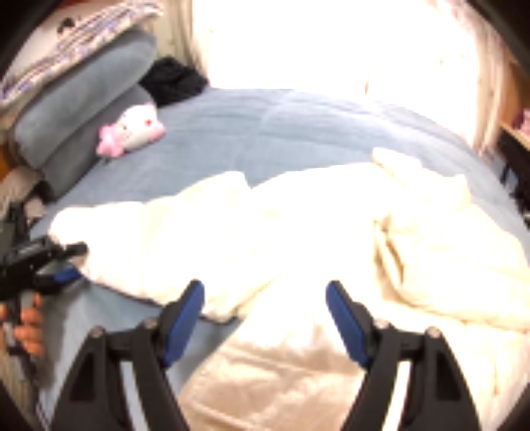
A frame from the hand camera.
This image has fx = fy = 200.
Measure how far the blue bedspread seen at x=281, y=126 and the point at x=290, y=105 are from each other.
Approximately 20.5 cm

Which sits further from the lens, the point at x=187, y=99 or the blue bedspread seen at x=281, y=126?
The point at x=187, y=99

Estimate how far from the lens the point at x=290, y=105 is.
Approximately 61.5 cm

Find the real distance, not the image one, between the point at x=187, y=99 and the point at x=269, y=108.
Approximately 54.1 cm

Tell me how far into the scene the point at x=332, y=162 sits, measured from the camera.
Approximately 37.0 cm

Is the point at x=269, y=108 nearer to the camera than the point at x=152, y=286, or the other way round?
The point at x=152, y=286

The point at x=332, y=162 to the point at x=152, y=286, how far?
Approximately 36.4 cm

